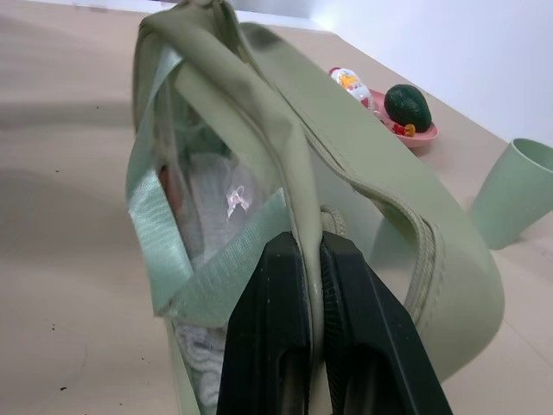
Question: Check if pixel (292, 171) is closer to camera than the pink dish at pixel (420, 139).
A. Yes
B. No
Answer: A

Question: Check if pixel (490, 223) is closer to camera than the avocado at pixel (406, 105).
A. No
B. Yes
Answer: B

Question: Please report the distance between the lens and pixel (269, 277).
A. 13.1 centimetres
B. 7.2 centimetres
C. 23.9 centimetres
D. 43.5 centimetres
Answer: B

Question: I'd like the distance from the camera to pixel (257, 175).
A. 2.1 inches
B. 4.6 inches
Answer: B

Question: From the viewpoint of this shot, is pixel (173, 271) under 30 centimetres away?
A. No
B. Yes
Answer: B

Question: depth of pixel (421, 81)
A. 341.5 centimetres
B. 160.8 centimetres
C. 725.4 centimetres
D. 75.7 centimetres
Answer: D

